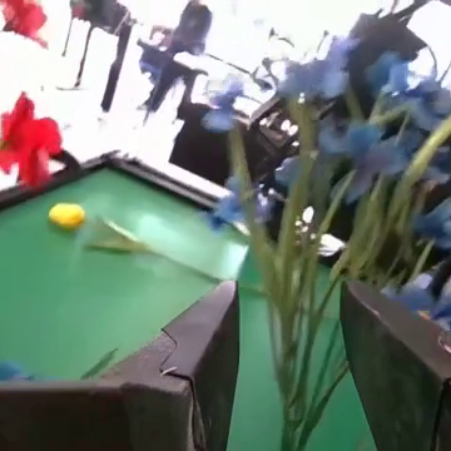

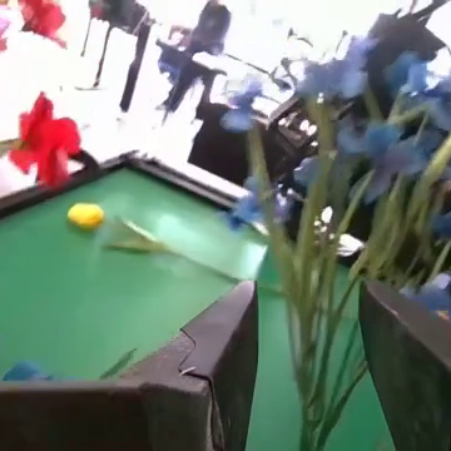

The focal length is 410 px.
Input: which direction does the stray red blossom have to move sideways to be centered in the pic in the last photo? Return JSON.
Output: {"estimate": "right"}
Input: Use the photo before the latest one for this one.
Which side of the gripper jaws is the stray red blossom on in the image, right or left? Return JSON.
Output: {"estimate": "left"}
